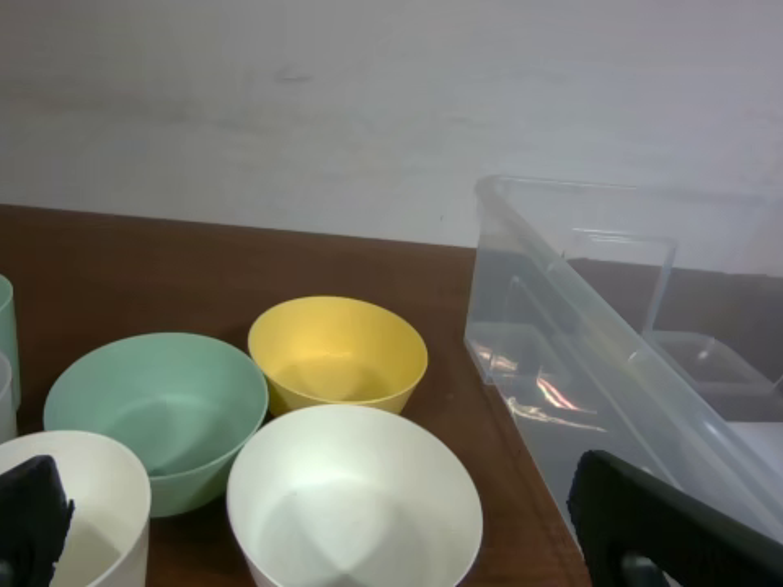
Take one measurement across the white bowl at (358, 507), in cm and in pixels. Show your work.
Physical size ≈ 11.6 cm
Opposite edges: (227, 495), (477, 495)
Size in pixels = 477 − 227 = 250 px
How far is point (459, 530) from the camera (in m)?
0.248
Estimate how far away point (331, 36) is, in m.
0.523
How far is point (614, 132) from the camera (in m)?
0.564
